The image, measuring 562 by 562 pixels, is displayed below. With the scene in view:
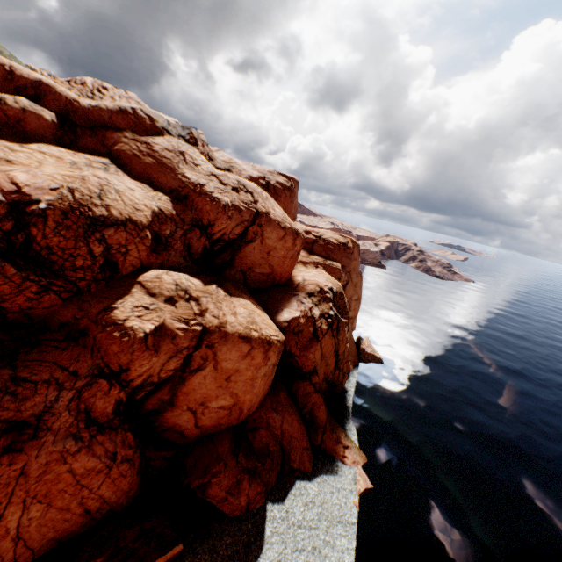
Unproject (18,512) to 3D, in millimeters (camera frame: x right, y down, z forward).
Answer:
(-14697, 12931, 15703)

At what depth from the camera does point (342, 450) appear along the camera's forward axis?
31062mm

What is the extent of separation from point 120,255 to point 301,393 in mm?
23170

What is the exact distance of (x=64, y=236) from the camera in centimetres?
1836

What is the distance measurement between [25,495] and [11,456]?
256 cm

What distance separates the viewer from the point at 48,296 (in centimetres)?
1841

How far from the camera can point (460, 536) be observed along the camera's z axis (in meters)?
26.3

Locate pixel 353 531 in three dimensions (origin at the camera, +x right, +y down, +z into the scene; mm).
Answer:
(6393, 22123, 24797)

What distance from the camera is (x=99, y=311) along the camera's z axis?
1953cm

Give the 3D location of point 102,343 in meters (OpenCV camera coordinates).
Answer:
(-12.02, 4.22, 18.91)

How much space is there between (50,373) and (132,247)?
9.93m

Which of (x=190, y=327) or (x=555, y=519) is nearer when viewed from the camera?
(x=190, y=327)

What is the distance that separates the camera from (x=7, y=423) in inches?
596

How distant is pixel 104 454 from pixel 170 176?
24348 mm

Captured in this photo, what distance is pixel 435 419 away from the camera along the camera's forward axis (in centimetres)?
4078

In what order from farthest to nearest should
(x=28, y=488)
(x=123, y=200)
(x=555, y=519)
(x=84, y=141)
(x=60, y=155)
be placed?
1. (x=555, y=519)
2. (x=84, y=141)
3. (x=60, y=155)
4. (x=123, y=200)
5. (x=28, y=488)

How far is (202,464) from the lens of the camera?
23.3 metres

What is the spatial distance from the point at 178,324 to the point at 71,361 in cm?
684

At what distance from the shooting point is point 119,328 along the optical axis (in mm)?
19188

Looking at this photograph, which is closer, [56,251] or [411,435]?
[56,251]

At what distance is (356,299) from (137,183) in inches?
1792

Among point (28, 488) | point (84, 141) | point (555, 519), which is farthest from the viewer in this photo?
point (555, 519)

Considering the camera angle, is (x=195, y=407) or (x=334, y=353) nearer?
(x=195, y=407)
